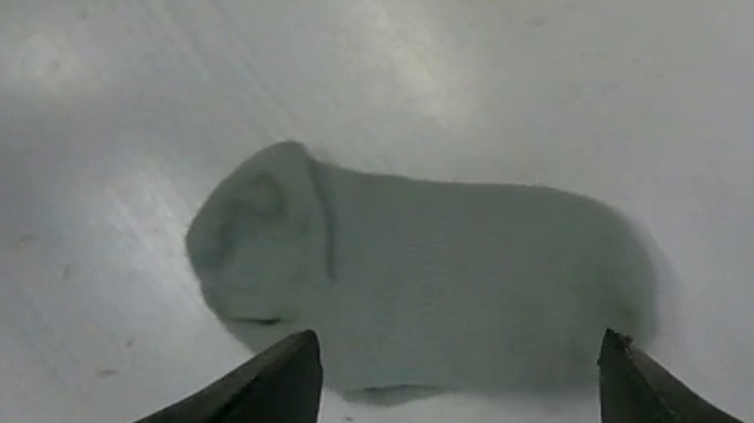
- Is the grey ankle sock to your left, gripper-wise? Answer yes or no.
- Yes
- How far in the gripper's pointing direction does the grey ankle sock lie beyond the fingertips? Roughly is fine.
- 0.10 m.
